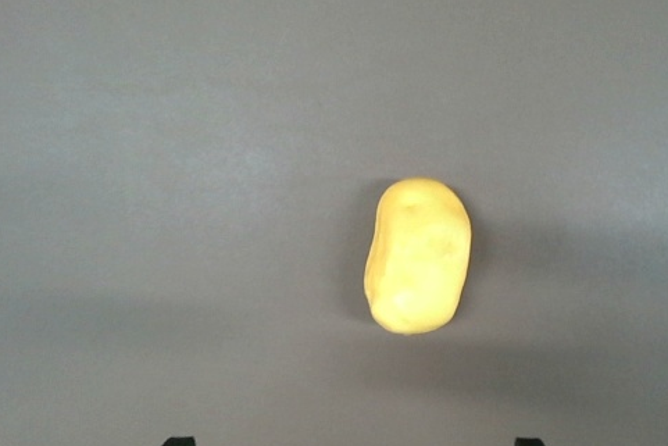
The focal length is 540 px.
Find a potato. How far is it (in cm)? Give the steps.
Position in the image: (418, 260)
Endpoints: (403, 334), (434, 180)
Size in pixels = √((434 - 403)² + (334 - 180)²) = 157 px
Real size ≈ 8.7 cm
Depth = focal length · real size / size in pixels = 540 · 8.7 / 157 = 29.9 cm
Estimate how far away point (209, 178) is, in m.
0.333
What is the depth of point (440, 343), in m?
0.344
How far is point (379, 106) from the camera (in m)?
0.327
